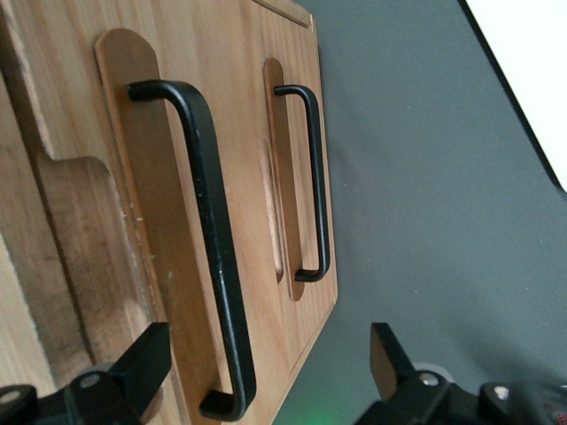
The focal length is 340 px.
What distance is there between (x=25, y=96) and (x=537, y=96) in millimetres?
376

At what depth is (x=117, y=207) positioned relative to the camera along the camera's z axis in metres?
0.142

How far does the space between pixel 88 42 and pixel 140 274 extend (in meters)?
0.094

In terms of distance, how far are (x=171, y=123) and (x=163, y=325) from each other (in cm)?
9.1

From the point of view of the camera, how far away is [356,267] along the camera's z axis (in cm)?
44.0

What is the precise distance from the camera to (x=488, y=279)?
0.377 m

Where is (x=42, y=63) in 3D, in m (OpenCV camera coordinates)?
(-0.081, -0.049, 0.111)

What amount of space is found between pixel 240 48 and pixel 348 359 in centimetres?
43.0

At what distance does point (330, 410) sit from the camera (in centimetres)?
53.3

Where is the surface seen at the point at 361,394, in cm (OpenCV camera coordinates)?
(10.9, 26.7, 49.8)

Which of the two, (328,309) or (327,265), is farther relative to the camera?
(328,309)

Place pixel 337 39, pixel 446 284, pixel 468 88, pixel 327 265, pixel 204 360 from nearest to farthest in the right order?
pixel 204 360 < pixel 327 265 < pixel 468 88 < pixel 337 39 < pixel 446 284

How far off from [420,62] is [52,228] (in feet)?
1.134

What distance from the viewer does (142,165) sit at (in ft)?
0.474

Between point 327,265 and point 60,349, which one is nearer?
point 60,349

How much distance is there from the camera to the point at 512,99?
0.318m

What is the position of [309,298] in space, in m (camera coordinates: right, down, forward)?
(0.023, 0.089, 0.355)

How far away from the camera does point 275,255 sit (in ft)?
0.921

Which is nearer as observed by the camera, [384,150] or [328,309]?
[384,150]

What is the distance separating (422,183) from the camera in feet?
1.230

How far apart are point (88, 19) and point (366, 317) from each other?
431 millimetres

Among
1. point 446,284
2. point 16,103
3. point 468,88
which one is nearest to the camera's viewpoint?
point 16,103

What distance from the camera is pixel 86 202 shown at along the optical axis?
134 millimetres
